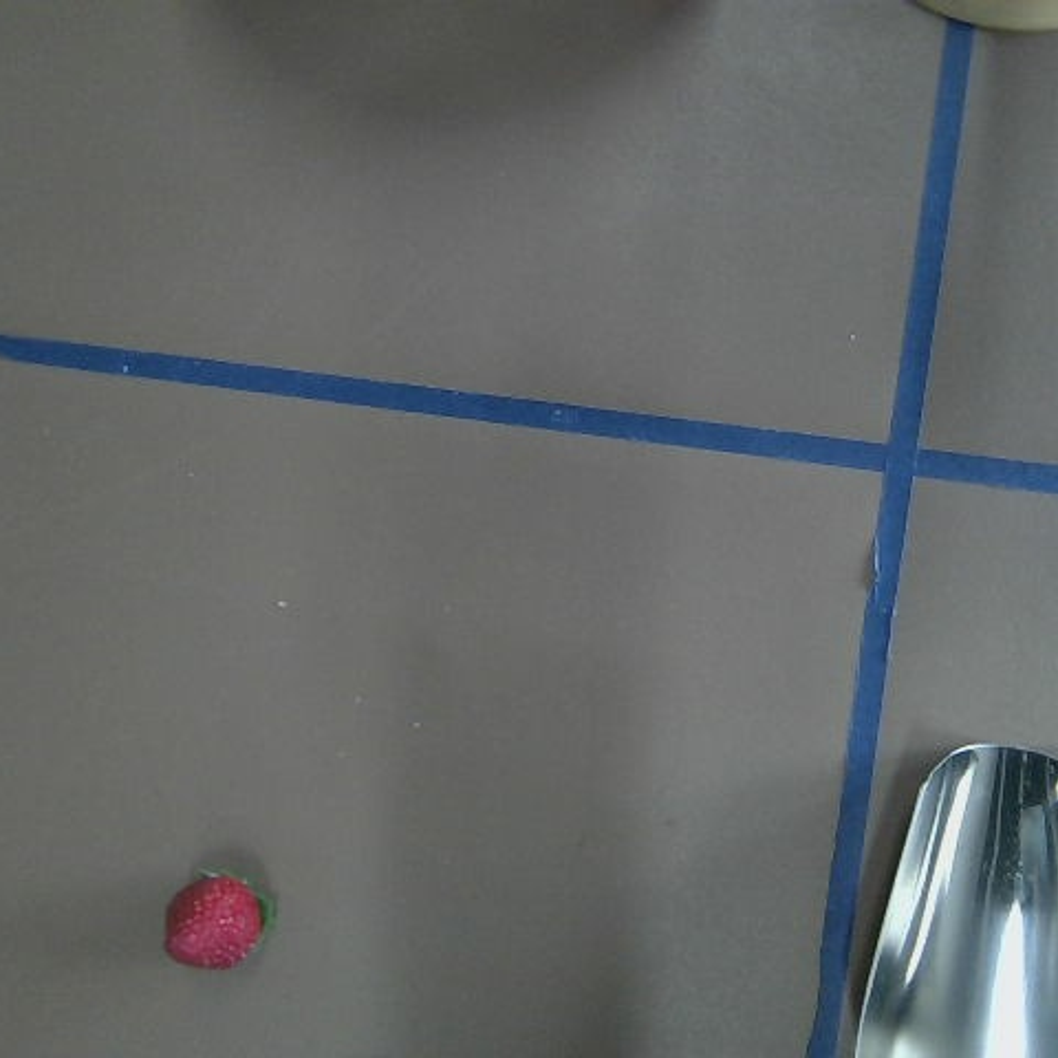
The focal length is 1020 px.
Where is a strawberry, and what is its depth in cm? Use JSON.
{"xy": [214, 918], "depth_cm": 34.6}
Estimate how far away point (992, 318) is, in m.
0.357
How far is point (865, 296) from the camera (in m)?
0.361
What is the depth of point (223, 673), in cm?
37.5
